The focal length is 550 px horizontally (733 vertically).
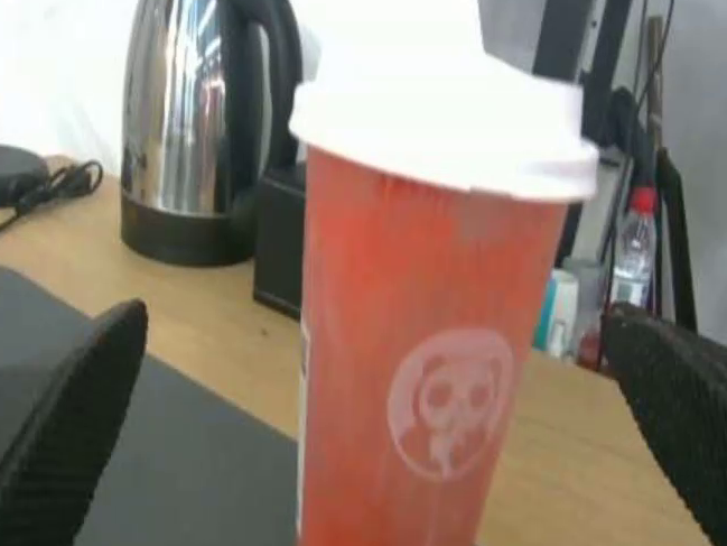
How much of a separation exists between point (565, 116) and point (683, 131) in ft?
8.289

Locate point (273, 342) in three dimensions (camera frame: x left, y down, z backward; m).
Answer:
(0.076, 0.044, -0.455)

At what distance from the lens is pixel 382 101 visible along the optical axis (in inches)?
5.15

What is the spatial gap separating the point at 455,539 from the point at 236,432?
0.688 ft

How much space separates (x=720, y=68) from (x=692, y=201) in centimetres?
39.0

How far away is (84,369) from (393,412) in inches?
3.26

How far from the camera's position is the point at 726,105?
7.279ft

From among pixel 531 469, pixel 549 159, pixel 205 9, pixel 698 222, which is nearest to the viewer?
pixel 549 159

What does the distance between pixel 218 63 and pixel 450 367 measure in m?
0.434

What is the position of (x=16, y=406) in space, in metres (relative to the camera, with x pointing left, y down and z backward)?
(0.054, 0.016, -0.081)

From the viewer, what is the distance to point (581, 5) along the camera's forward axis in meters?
0.592

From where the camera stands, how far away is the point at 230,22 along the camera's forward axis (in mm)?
513

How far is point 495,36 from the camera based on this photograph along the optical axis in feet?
2.207

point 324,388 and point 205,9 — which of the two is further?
point 205,9

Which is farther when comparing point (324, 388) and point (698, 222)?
point (698, 222)

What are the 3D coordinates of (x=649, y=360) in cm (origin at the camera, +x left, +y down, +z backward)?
(-5.7, 1.3, -11.2)

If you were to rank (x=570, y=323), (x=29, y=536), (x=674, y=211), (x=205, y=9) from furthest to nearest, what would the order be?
(x=674, y=211) > (x=570, y=323) > (x=205, y=9) > (x=29, y=536)

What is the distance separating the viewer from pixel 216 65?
0.512 metres

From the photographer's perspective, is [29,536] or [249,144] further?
[249,144]

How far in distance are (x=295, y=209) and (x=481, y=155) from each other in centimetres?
35.4

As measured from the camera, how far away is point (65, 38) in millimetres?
785

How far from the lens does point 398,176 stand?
0.130 metres

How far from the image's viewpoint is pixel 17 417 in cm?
7.9
